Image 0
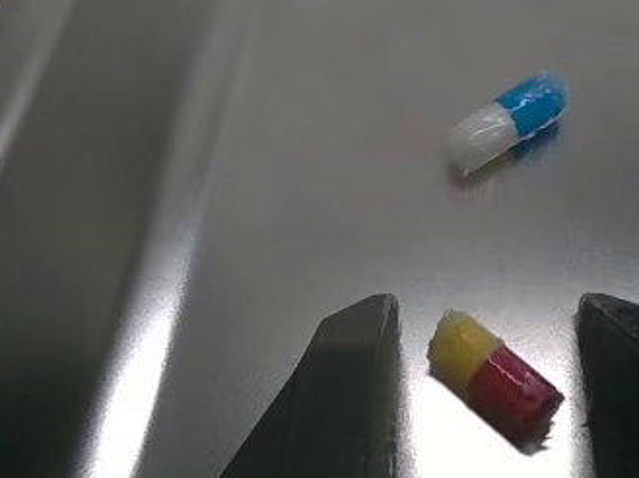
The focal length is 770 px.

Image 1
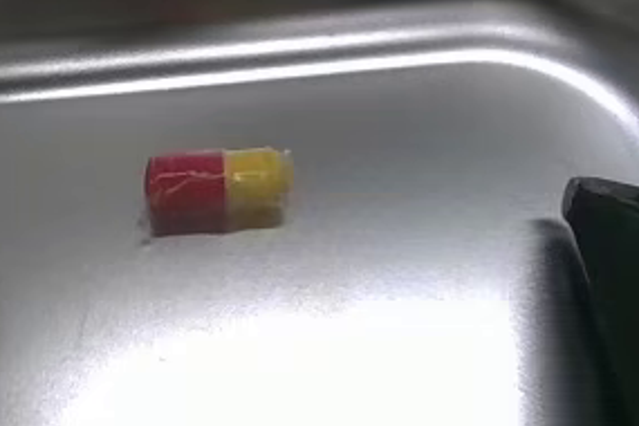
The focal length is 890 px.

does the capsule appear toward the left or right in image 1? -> Left.
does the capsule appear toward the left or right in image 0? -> Right.
